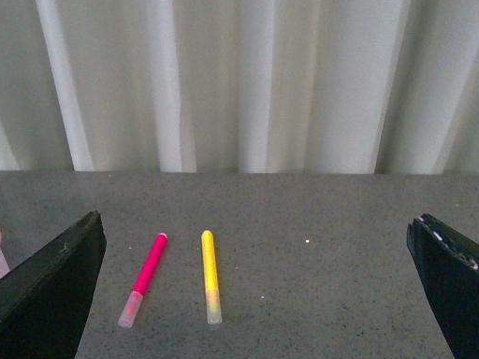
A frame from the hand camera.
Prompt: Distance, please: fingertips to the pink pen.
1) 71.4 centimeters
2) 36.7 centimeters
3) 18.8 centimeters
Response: 2

